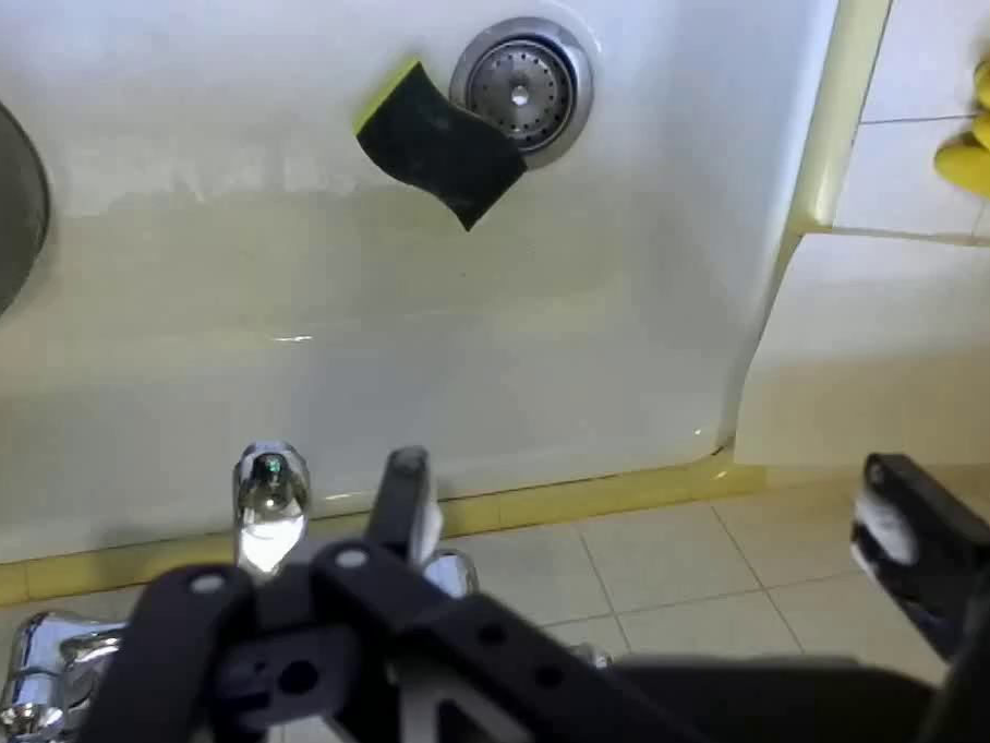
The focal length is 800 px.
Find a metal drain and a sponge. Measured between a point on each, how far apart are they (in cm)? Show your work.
Metal drain: at (523, 85), depth ≈ 60.2 cm
Sponge: at (432, 143), depth ≈ 58.1 cm
Gap in the image plane ≈ 8.4 cm
Depth gap = 60.2 - 58.1 = 2.1 cm
Total distance = √(gap in the image plane² + depth gap²) = √(8.4² + 2.1²) = 8.7 cm
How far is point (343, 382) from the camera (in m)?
0.659
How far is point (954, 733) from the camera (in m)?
0.073
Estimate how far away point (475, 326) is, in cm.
69.4
